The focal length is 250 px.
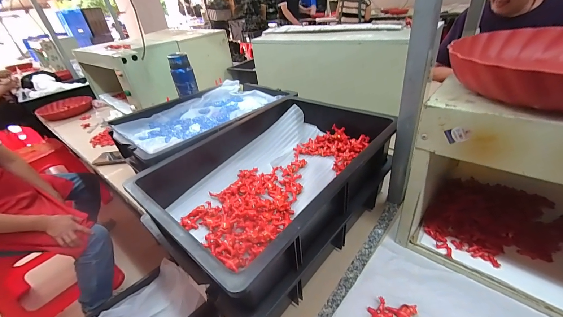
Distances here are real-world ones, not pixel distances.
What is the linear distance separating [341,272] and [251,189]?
0.719 feet

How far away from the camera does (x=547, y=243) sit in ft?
1.370

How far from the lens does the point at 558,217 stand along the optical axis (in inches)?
17.80

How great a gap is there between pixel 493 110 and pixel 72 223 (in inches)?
49.02

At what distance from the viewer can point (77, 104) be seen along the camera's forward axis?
1.357 m

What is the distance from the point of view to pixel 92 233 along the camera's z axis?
38.26 inches

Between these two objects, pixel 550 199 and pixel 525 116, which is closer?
pixel 525 116

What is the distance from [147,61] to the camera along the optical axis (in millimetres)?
1016

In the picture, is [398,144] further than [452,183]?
No

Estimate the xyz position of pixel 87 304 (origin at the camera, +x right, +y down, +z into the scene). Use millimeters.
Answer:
(-825, 618, 1066)

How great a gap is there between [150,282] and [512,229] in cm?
123.6

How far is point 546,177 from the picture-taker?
0.276 m

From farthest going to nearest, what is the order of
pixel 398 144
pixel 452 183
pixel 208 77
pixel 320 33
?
pixel 208 77 → pixel 320 33 → pixel 452 183 → pixel 398 144

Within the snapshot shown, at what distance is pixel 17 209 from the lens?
36.59 inches

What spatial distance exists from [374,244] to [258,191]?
243mm

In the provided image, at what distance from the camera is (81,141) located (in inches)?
40.10

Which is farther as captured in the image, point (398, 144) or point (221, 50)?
point (221, 50)

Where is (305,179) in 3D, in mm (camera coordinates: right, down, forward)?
(50, 44, 513)

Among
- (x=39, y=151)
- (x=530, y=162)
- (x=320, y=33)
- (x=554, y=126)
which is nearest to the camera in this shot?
(x=554, y=126)

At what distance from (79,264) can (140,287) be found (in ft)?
0.834

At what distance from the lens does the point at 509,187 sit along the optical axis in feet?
1.681

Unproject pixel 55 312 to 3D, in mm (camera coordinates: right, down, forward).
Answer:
(-1033, 706, 1149)

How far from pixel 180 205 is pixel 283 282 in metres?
0.255
